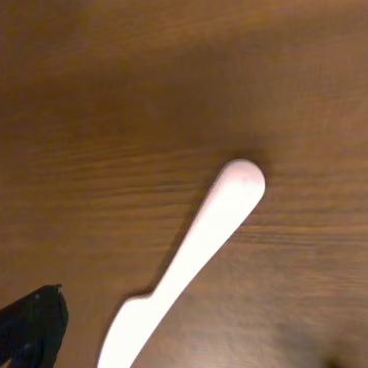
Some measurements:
In this wrist-cam shot, is the white plastic knife at (x=202, y=240) on the left or the right side of the fingers?

left

How far in front of the tool tip does the white plastic knife at (x=202, y=240) sit along the approach axis, ignoring sideways offset? Measure in centimetres. A rough figure will do. Don't use digits.

seven centimetres

